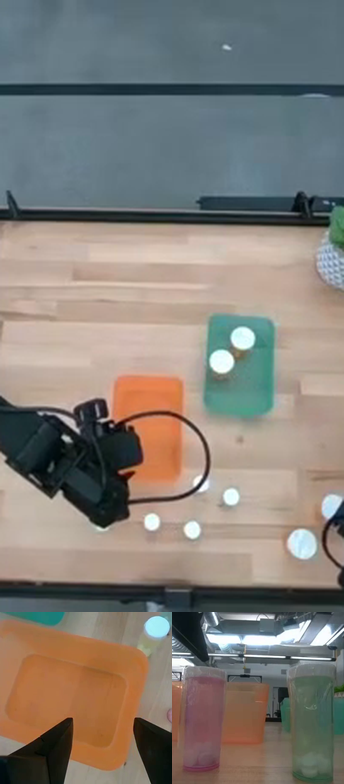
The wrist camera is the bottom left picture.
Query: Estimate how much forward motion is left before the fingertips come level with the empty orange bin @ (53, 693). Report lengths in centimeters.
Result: 12.3 cm
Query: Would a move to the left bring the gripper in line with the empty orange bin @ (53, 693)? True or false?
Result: true
